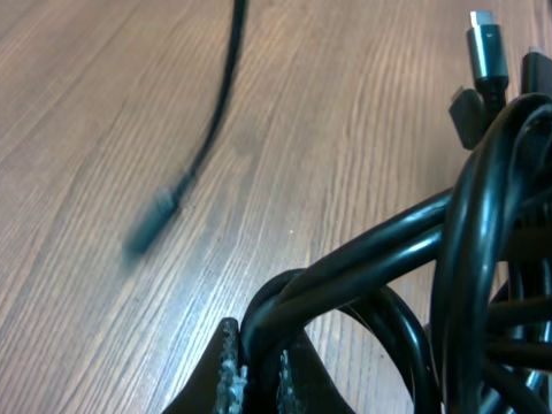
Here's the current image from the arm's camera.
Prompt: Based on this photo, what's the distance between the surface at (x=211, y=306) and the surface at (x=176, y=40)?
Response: 390 millimetres.

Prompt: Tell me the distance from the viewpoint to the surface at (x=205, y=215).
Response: 392 millimetres.

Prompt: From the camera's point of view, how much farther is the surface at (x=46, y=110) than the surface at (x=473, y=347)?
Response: 411 millimetres.

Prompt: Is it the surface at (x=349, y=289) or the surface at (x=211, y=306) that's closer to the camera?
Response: The surface at (x=349, y=289).

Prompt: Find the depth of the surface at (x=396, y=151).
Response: 421 millimetres.

